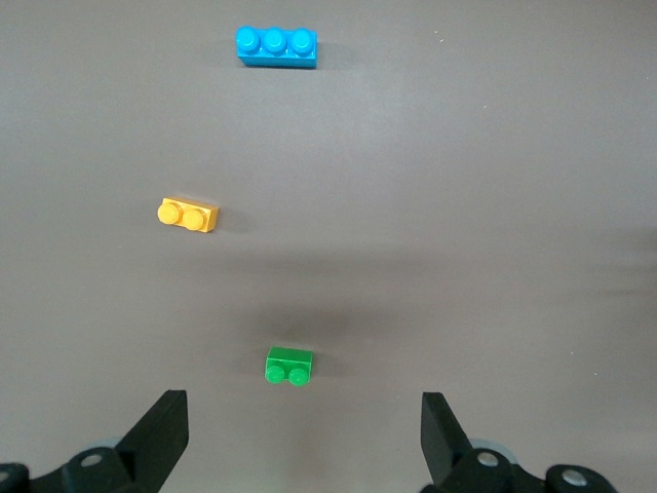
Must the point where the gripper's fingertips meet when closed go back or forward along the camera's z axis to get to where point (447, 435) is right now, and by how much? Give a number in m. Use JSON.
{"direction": "back", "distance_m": 0.041}

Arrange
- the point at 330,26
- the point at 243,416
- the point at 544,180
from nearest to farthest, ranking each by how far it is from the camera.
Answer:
the point at 330,26 < the point at 544,180 < the point at 243,416

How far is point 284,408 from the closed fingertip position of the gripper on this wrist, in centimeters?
48.7

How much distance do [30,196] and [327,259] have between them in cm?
41.8

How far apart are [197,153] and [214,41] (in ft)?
0.466

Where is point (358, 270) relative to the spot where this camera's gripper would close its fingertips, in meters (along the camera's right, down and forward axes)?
(0.049, -0.034, 0.402)

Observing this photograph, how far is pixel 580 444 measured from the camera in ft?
2.066

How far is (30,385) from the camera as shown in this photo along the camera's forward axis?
60.0 centimetres

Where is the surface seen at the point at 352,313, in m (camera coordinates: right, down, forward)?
(0.030, 0.091, 0.580)

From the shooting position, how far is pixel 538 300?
0.578 metres

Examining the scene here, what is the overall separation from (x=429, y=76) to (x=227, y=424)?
58.4cm

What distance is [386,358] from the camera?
595 mm

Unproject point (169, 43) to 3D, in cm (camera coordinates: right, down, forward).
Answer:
(-20.6, -26.4, 50.2)

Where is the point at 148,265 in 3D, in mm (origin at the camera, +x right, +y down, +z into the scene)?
(-261, 21, 563)

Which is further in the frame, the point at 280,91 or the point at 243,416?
the point at 243,416

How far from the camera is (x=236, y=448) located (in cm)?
62.7

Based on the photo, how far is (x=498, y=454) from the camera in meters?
0.109

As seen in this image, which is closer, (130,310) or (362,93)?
(362,93)

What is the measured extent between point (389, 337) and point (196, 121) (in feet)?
1.323

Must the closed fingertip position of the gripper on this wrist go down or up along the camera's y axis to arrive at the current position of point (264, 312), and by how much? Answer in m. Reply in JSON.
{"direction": "down", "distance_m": 0.027}

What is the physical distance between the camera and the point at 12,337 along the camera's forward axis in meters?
0.584

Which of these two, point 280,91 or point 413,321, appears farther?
point 413,321

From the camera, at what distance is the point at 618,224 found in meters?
0.555

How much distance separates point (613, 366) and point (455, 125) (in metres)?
0.439

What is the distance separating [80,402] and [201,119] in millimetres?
467

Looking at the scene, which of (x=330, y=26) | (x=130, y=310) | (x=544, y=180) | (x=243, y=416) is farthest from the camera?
(x=243, y=416)

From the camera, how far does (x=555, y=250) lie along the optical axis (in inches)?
22.13
